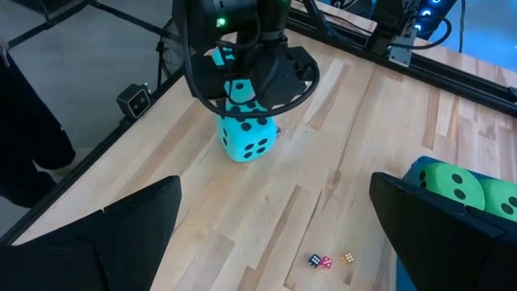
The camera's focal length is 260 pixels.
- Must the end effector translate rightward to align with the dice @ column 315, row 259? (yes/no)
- yes
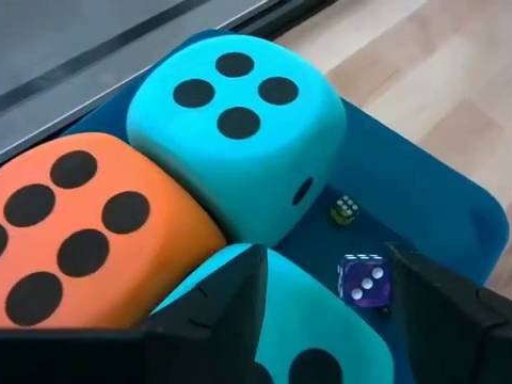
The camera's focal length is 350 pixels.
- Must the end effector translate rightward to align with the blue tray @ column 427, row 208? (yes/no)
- yes
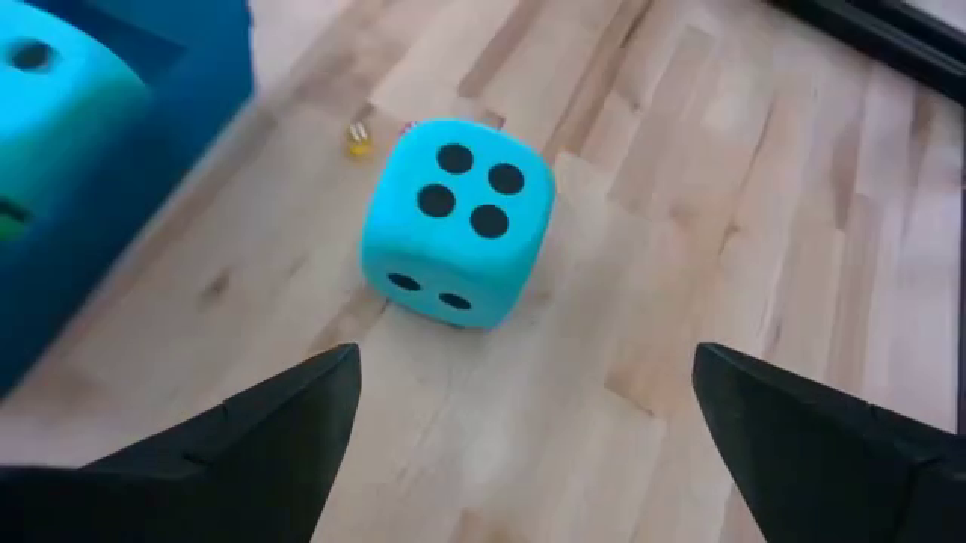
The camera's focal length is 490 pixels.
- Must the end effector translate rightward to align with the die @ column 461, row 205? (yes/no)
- no
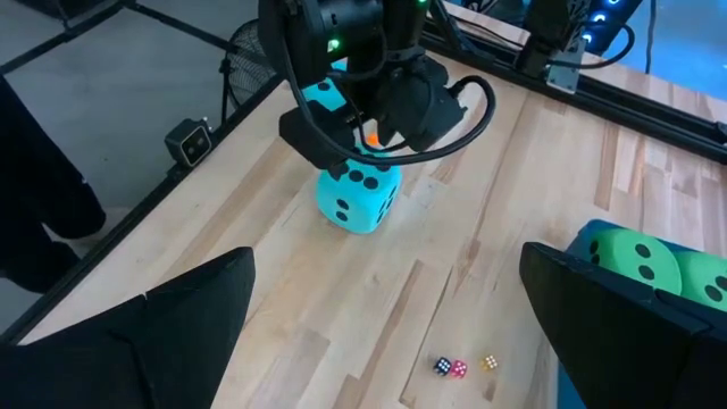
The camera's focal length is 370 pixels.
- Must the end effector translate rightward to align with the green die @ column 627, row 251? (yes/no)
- yes
